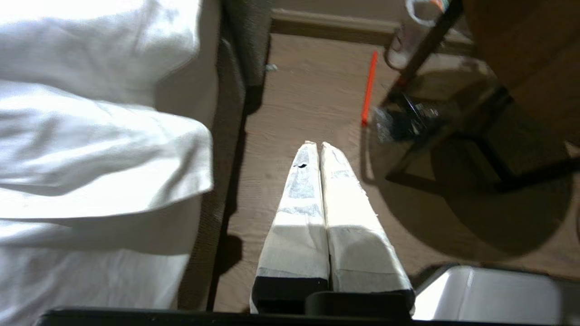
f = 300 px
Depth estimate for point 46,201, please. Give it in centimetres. About 16.2 cm from the camera.
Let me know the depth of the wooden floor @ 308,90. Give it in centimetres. 79.7 cm from the camera.
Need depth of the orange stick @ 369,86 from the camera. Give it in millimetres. It's about 800 mm away.
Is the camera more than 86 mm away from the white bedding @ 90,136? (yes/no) yes
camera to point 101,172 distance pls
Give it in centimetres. Around 17.2 cm.
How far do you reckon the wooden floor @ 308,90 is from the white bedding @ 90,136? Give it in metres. Somewhere around 0.689 m.
